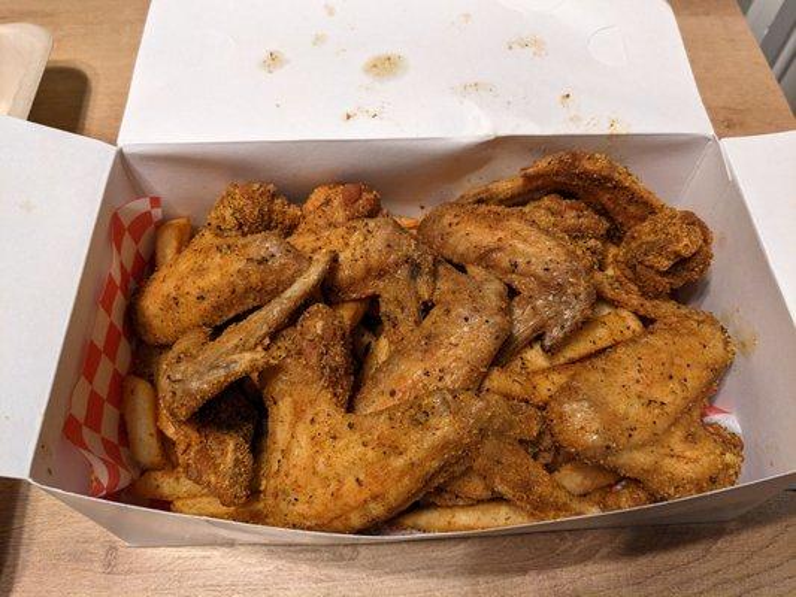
[INFO] depth reading for pixel x=659, y=66: 38.7 centimeters
[INFO] the french fry @ x=568, y=352 ↔ the red and white checkered paper liner @ x=118, y=347 distance: 15.8 centimeters
[INFO] the chicken wing flat @ x=351, y=445 camera distance: 31.6 centimeters
[INFO] sensor-to-pixel x=629, y=494 distance: 34.2 centimeters
